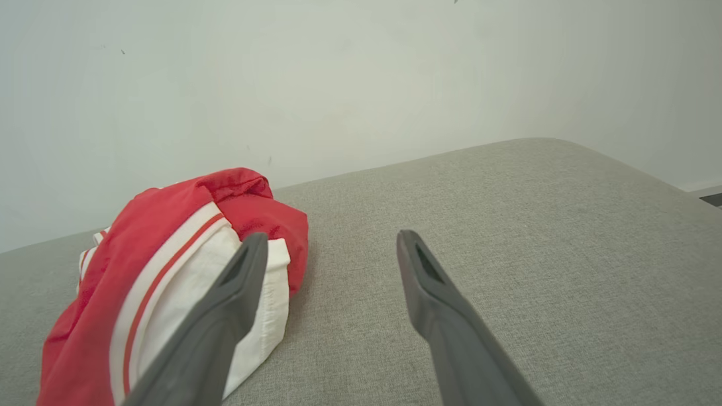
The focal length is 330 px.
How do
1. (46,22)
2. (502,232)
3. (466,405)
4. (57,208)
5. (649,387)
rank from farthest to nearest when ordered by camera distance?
(57,208) → (46,22) → (502,232) → (649,387) → (466,405)

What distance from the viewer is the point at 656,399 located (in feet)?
0.53

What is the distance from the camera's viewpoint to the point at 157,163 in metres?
0.63

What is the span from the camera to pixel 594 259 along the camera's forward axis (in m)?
0.25

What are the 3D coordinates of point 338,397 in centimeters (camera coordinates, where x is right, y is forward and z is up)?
(-1.4, 18.5, -11.8)

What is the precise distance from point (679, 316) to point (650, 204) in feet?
0.47

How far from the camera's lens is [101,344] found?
173mm

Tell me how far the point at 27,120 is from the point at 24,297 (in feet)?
1.46

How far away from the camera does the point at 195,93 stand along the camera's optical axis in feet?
1.92

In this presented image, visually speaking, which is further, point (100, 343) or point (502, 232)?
point (502, 232)

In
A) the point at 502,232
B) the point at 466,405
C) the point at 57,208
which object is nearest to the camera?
the point at 466,405

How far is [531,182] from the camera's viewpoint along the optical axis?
368 millimetres

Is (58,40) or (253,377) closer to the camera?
(253,377)

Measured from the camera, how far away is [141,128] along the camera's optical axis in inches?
23.60

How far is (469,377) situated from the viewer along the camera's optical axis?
0.206 ft

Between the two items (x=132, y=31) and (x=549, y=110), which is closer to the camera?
(x=132, y=31)

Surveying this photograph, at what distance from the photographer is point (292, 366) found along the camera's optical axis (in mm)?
205

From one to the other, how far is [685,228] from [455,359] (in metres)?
0.32

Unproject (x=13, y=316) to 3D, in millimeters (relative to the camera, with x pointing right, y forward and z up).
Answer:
(-361, 294, -117)

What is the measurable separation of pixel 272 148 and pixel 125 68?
283 mm

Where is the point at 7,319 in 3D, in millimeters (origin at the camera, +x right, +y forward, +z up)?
(-367, 292, -119)

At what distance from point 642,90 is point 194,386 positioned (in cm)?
85.8

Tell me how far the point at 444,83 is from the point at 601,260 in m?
0.45
